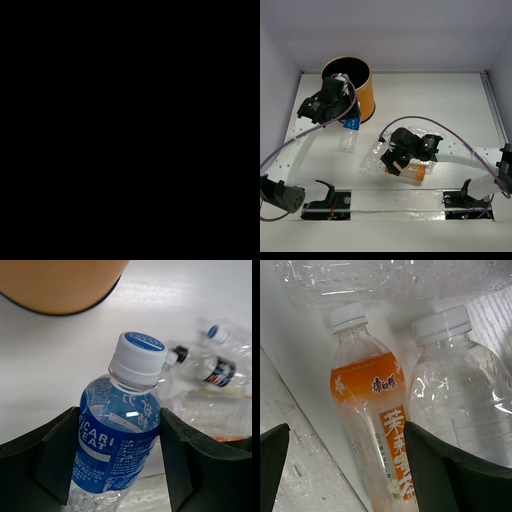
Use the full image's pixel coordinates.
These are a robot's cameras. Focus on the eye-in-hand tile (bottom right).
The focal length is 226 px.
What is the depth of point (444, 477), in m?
0.084
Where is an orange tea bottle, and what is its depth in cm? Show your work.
Location: (367, 408)
Edges: (344, 423), (408, 416)
Apparent size = √((408 - 344)² + (423 - 416)²) = 64 px
Physical size ≈ 5.3 cm
Depth = focal length · physical size / apparent size = 226 · 5.3 / 64 = 18.7 cm
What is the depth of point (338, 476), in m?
0.273
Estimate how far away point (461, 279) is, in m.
0.188
